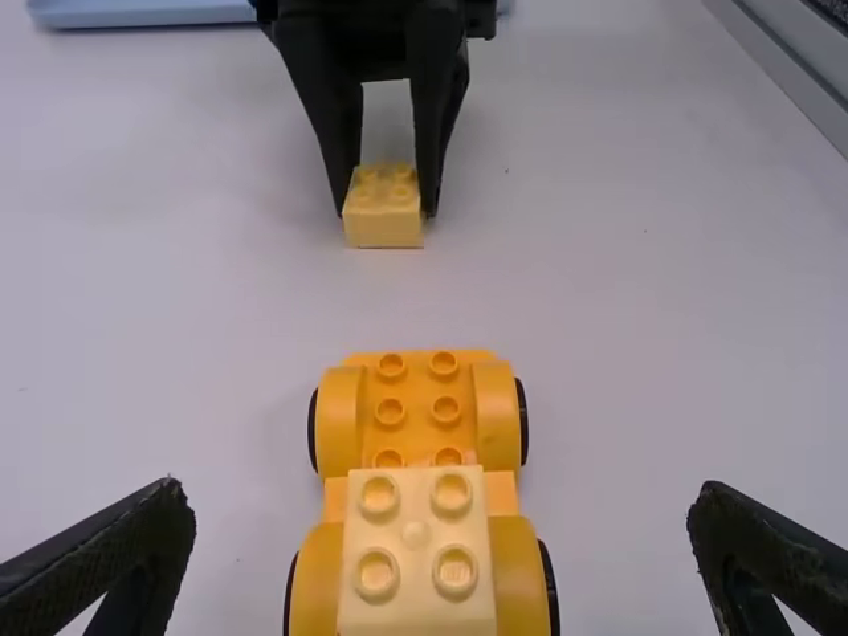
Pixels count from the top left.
the mounted block at (418, 563) gripper-relative location ... left 0.2 inches, down 0.8 inches, forward 0.2 inches
